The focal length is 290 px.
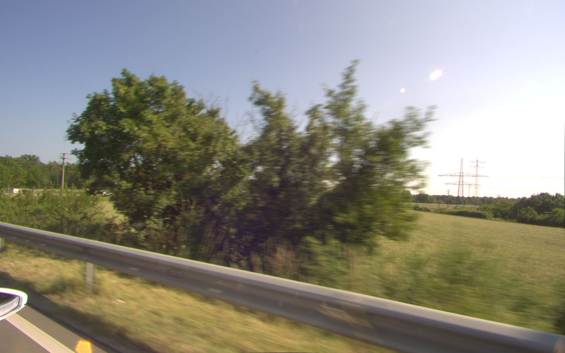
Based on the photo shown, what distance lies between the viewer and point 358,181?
6.85 metres

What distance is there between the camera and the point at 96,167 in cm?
1121

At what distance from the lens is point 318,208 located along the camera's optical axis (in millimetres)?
6633

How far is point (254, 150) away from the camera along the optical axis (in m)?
7.19

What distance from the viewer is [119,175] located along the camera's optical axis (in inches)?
382

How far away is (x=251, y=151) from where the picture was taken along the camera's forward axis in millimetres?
7069

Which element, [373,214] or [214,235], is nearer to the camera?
[373,214]

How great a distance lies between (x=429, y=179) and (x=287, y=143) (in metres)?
3.63

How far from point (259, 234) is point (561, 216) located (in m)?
95.9

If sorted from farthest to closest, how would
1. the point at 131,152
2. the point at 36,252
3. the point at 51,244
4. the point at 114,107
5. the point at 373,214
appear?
the point at 114,107 → the point at 131,152 → the point at 36,252 → the point at 373,214 → the point at 51,244

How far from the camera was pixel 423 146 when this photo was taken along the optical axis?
249 inches

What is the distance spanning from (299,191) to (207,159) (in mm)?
3131

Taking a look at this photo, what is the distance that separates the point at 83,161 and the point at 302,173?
27.5ft

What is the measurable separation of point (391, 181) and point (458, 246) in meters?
30.8

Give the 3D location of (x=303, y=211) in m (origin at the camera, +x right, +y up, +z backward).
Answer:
(0.53, -0.71, -7.34)

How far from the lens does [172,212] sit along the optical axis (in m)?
12.0

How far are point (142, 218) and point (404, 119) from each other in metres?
8.53

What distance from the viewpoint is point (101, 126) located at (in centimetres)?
880

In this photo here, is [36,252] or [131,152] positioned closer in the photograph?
[36,252]

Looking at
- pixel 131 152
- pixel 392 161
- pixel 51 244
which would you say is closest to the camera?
pixel 51 244

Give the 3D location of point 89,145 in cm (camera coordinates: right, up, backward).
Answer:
(-723, 131, -1077)

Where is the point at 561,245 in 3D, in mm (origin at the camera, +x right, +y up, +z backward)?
(34361, -7521, -35625)
